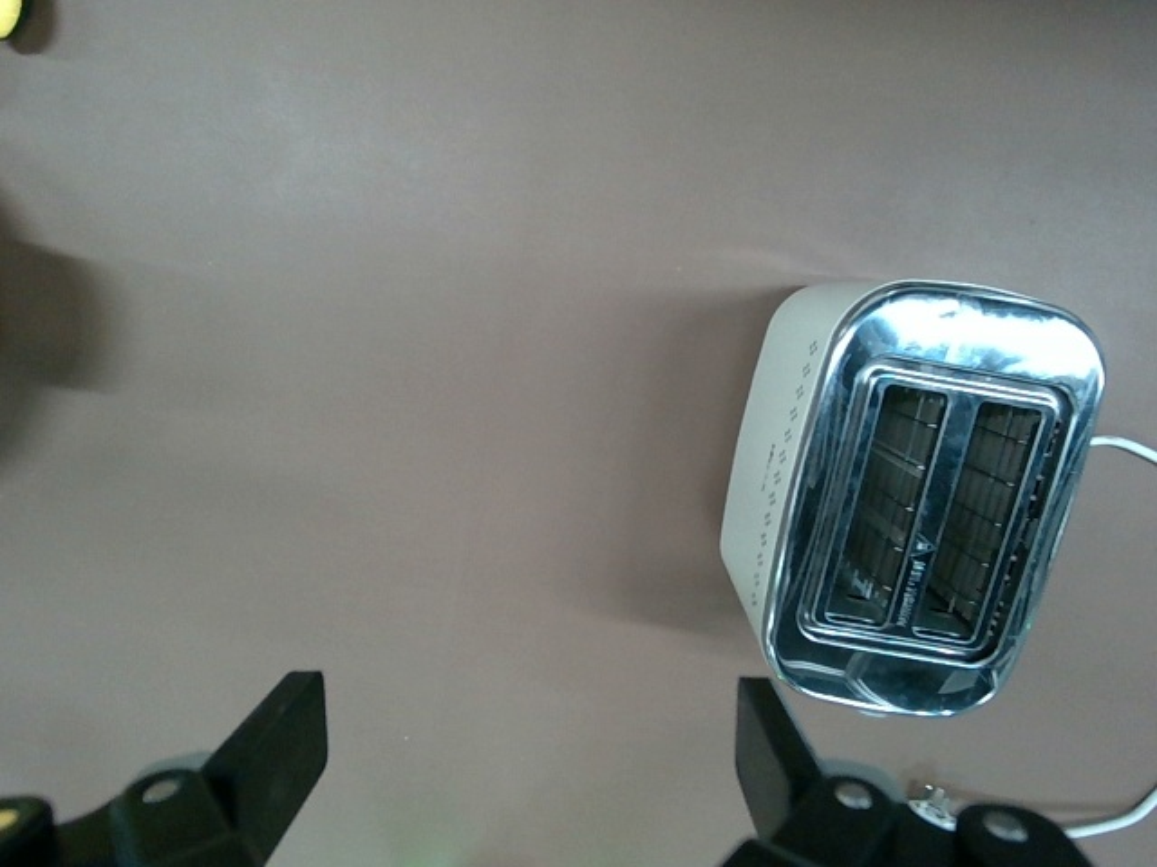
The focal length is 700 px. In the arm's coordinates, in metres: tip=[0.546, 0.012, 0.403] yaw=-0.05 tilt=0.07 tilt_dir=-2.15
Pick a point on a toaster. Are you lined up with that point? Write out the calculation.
Toaster: pixel (922, 414)
Going straight down, the gripper lands at: (583, 420)
Gap right in the image: about 0.194 m
Gap up in the image: about 0.029 m
Image right, in the arm's axes = (cos(yaw), sin(yaw)) = (cos(-0.05), sin(-0.05)) = (0.999, -0.050)
Image up, in the arm's axes = (-sin(yaw), cos(yaw)) = (0.050, 0.999)
Move = gap right * image right + gap up * image up = 0.194 * (0.999, -0.050) + 0.029 * (0.050, 0.999) = (0.195, 0.019) m
Goal = tip + move = (0.546, 0.012) + (0.195, 0.019) = (0.741, 0.031) m
Length of the move = sqrt(0.195^2 + 0.019^2) = 0.196 m
Lined up (within 0.02 m)? 0.196 >= 0.02, so no
